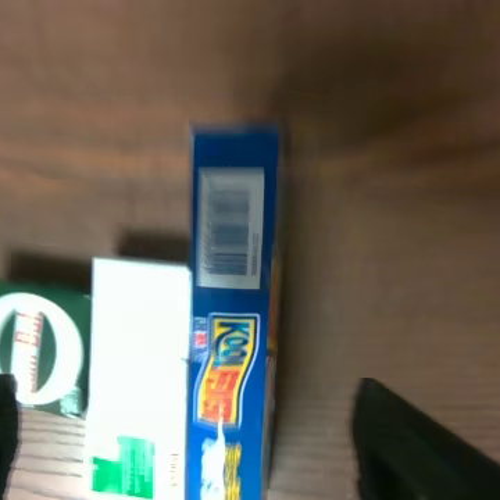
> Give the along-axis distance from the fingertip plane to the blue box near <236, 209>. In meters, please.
0.053 m
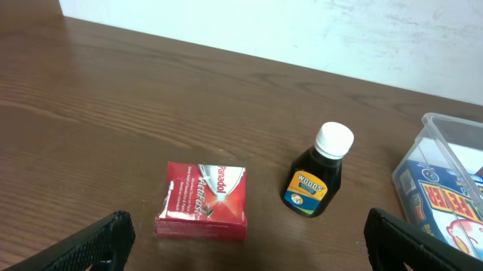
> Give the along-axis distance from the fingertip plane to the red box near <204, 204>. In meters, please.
0.111 m
